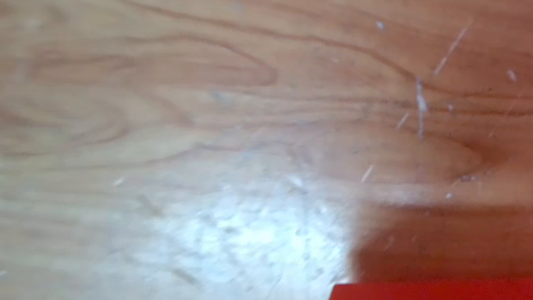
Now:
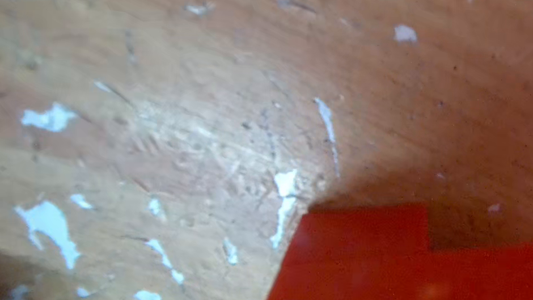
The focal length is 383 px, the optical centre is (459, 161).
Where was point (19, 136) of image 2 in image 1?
out of view
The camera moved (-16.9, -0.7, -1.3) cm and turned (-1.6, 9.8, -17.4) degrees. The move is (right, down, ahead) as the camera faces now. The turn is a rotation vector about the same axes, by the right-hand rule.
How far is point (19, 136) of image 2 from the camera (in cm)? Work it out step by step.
In image 1: out of view, so can't triangulate
Depth by eye ≈ 8.8 cm
